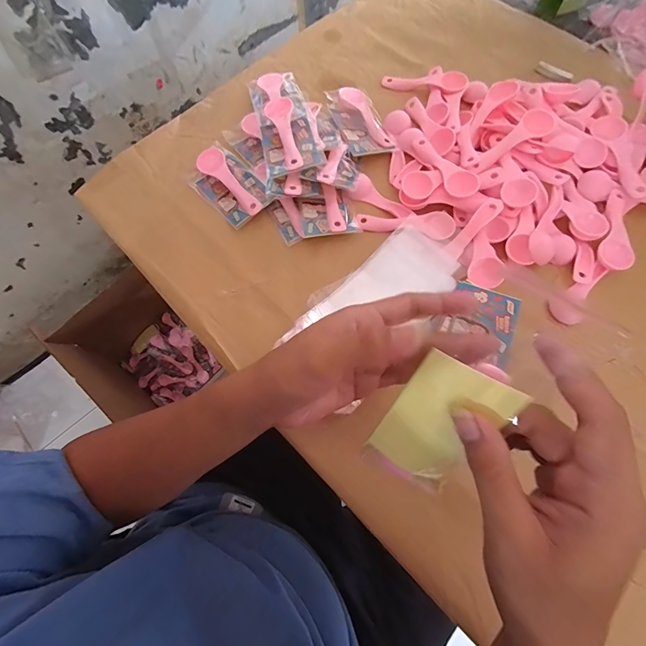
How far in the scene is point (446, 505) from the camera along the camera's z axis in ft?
1.01

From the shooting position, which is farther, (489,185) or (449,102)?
(449,102)

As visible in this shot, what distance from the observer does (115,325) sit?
3.552 ft

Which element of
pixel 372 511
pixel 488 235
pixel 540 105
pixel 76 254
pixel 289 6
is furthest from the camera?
pixel 76 254

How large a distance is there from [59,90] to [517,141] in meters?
0.97

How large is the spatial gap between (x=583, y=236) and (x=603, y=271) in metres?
0.04

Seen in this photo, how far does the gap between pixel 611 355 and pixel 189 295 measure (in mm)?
451

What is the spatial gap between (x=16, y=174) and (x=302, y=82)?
82.9cm

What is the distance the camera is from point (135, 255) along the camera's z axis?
416 mm

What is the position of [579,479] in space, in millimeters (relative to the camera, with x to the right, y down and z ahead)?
(127, 77, 174)

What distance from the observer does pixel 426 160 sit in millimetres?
431

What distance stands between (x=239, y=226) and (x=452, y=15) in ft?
1.61

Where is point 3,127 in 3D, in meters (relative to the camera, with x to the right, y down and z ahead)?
(-0.721, -0.442, 0.796)

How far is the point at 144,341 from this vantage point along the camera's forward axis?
1195 mm

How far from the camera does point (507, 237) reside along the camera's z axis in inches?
15.32

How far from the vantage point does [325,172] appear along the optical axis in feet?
1.34

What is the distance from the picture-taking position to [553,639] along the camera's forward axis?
0.582ft

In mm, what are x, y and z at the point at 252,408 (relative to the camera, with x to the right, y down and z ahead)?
(-52, 63, 259)

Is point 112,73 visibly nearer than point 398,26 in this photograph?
No

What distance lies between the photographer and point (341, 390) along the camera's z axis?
27.7cm

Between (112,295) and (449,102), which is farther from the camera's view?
(112,295)

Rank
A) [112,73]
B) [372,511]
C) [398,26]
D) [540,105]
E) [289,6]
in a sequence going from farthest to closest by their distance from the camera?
1. [289,6]
2. [112,73]
3. [398,26]
4. [540,105]
5. [372,511]

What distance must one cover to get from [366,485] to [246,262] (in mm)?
269
